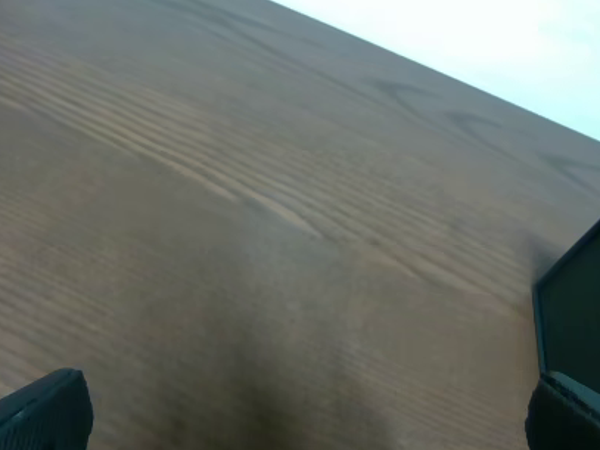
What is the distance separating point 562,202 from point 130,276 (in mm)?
393

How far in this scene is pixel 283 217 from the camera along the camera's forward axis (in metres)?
0.330

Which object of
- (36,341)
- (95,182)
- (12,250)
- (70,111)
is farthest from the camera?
(70,111)

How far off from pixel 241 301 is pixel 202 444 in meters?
0.081

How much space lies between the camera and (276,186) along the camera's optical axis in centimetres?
35.0

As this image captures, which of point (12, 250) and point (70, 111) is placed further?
point (70, 111)

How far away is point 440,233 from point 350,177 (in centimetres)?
8.2

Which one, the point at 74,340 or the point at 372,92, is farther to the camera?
the point at 372,92

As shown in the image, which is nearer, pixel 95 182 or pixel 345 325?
pixel 345 325

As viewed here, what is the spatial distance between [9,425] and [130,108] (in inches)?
12.87

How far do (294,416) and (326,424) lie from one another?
1.7 cm

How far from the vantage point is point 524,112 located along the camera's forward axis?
571 millimetres

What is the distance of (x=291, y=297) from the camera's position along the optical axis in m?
0.286

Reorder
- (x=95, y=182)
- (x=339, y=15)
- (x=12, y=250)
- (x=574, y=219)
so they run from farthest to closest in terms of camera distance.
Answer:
(x=339, y=15) → (x=574, y=219) → (x=95, y=182) → (x=12, y=250)

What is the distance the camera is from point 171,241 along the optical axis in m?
0.289

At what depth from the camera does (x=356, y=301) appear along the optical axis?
0.297 metres

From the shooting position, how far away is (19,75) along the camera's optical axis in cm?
35.5

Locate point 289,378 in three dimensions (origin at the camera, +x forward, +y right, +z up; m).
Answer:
(0.249, -0.005, -0.080)

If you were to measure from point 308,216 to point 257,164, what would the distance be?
5.9 centimetres

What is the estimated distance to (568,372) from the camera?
0.899 feet

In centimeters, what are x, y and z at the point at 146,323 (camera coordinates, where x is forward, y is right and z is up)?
(24.8, -7.9, -5.1)

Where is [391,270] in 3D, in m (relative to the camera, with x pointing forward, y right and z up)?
(0.324, 0.062, -0.031)

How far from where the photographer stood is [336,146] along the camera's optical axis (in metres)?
0.406
